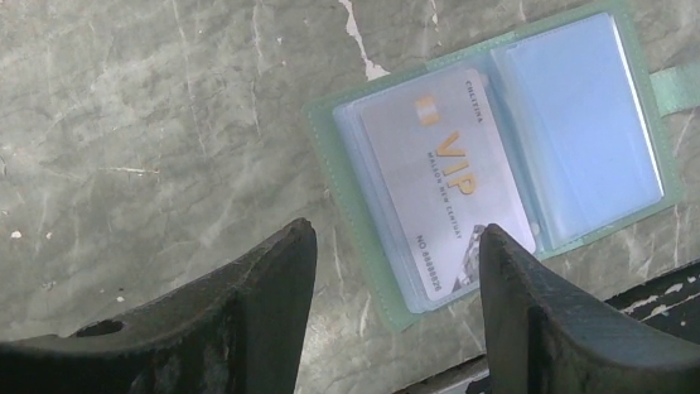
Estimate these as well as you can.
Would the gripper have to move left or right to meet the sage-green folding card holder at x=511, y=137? Right.
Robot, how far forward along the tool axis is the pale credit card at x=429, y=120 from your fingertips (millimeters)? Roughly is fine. About 77 millimetres.
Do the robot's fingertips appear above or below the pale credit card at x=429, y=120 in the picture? Below.
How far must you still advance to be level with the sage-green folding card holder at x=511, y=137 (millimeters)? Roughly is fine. About 82 millimetres.
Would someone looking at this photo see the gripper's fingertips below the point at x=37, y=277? No.
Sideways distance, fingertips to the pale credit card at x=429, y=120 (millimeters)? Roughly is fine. Right 10 millimetres.
